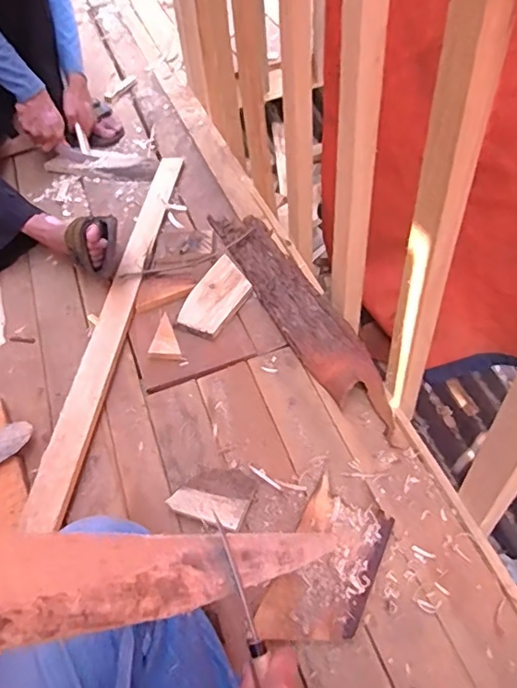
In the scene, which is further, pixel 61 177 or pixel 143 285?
pixel 61 177

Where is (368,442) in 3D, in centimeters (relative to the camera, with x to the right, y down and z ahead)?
(16.2, 14.4, 81.1)

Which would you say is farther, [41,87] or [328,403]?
[41,87]

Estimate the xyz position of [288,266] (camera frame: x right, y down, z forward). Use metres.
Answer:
(0.055, -0.140, 1.008)

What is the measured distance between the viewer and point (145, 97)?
5.075 ft

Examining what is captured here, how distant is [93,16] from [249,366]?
5.396 ft

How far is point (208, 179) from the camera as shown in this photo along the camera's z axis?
1.271 m

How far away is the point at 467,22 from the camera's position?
1.475ft

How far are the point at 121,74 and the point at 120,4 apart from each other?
57.9 cm

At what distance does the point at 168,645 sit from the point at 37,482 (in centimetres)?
37.4

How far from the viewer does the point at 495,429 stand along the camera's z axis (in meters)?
0.608

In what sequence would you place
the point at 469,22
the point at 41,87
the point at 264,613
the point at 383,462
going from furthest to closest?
the point at 41,87
the point at 383,462
the point at 264,613
the point at 469,22

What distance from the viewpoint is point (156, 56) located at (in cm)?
171.8

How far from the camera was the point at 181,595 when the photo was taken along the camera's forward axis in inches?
16.58

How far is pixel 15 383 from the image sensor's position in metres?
0.935

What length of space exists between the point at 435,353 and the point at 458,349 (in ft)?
0.191

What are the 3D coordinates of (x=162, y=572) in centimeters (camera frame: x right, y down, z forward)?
(-7.1, 16.9, 40.8)

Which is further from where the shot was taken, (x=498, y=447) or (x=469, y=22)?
(x=498, y=447)

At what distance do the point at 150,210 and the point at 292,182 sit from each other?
337 millimetres

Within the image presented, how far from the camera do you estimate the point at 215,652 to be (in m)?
0.537

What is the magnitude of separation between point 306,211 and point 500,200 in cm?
44.6

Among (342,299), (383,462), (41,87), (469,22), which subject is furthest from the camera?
(41,87)

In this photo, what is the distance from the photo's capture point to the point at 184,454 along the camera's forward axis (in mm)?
829
